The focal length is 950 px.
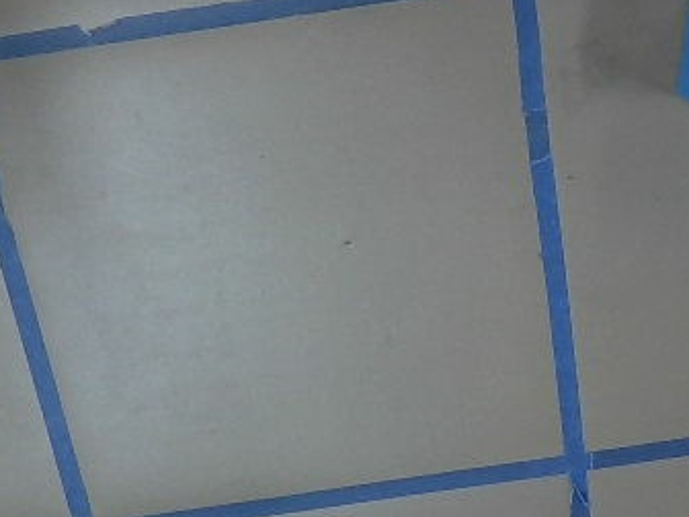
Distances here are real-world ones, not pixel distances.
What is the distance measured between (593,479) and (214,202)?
0.229 meters

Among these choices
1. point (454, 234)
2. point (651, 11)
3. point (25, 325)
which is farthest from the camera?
point (25, 325)

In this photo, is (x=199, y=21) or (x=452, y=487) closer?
(x=199, y=21)

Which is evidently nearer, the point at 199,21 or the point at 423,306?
the point at 199,21

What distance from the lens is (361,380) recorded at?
1.516 feet

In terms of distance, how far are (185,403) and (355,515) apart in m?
0.102

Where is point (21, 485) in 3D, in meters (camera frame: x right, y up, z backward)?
(-0.157, -0.110, -0.491)

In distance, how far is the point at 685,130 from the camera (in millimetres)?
413

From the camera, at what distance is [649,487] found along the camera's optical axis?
1.543ft

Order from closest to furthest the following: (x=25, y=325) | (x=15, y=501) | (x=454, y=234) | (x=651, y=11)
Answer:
1. (x=651, y=11)
2. (x=454, y=234)
3. (x=25, y=325)
4. (x=15, y=501)

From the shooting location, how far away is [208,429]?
47.5 centimetres

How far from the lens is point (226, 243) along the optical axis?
1.459 ft

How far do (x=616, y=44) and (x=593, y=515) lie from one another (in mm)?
235

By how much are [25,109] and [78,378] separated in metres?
0.129

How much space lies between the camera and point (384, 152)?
0.426 m

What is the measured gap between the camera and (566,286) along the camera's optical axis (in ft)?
1.444

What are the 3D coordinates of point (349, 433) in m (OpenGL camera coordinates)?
(0.003, -0.085, -0.471)

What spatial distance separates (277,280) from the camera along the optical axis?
449 mm

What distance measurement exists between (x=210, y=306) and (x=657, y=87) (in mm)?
227

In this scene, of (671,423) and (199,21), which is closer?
(199,21)

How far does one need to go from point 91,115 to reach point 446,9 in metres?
0.162

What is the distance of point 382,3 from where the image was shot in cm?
40.5

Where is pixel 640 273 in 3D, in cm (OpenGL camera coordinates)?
(13.8, -0.7, -43.6)
